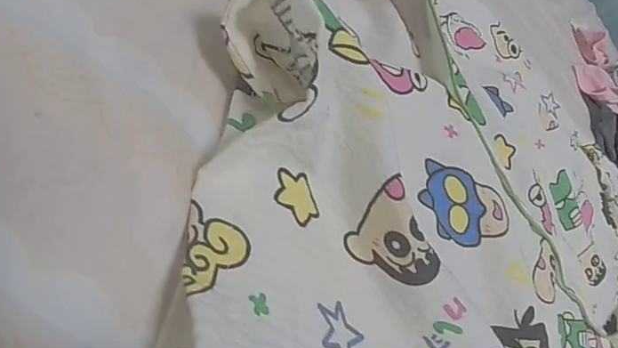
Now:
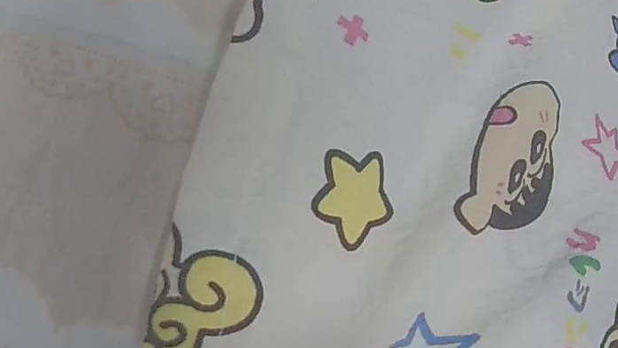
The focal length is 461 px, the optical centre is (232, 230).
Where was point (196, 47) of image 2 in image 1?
out of view
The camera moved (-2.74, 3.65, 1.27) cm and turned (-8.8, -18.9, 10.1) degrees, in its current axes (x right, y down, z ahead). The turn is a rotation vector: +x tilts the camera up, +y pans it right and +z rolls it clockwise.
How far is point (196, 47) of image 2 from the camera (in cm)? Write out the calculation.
In image 1: out of view, so can't triangulate
Depth: about 11.4 cm
